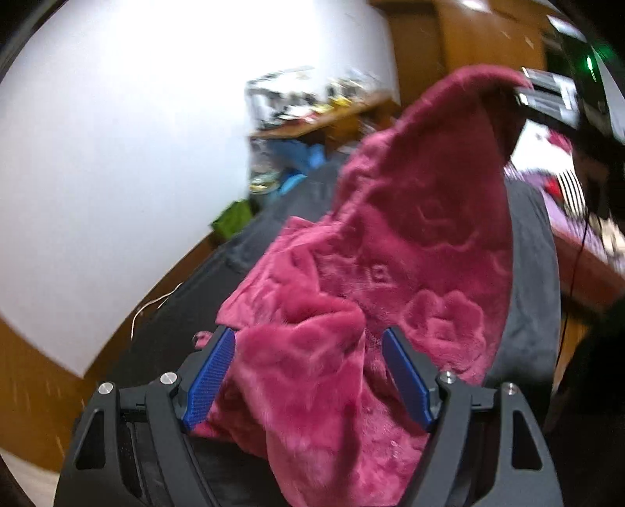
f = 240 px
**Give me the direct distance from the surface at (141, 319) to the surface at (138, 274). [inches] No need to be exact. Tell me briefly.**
distance from the surface at (141, 319) to the surface at (138, 274) is roughly 12 in

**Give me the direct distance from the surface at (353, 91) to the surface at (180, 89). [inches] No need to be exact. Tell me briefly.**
distance from the surface at (353, 91) to the surface at (180, 89) is roughly 69 in

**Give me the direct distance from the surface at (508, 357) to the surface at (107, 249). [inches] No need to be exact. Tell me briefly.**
distance from the surface at (508, 357) to the surface at (107, 249) is roughly 62 in

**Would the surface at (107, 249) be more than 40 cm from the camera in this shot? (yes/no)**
yes

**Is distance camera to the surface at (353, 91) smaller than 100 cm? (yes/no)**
no

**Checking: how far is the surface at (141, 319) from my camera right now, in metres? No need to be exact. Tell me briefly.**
Measured from the camera, the surface at (141, 319) is 1.25 m away.

